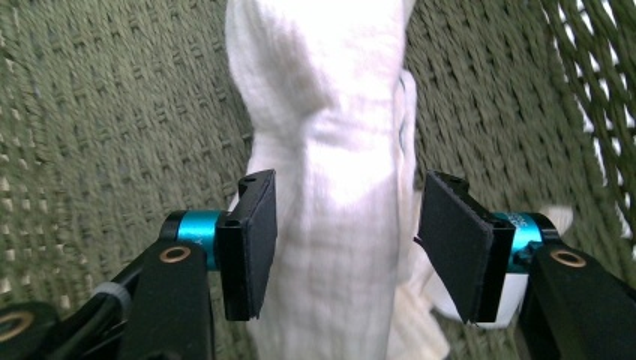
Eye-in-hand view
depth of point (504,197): 15.2 cm
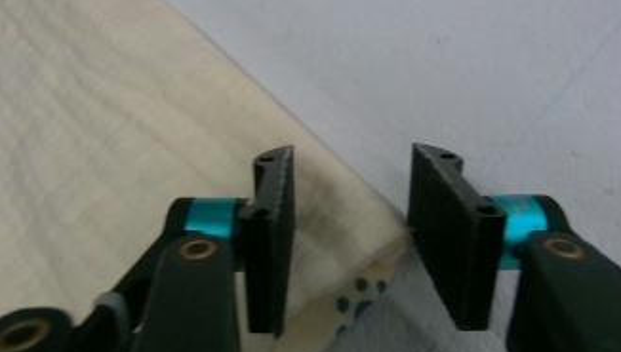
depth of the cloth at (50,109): 14.6 cm
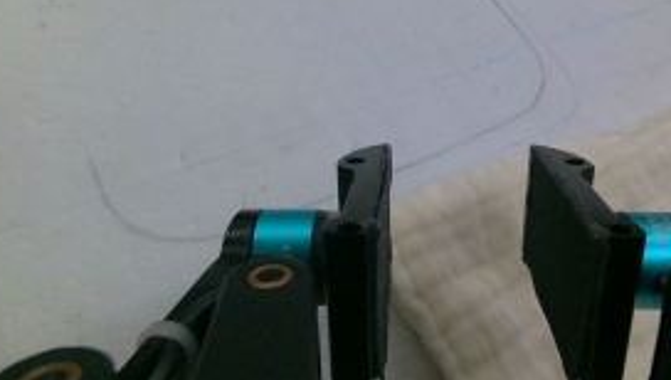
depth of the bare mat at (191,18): 18.4 cm
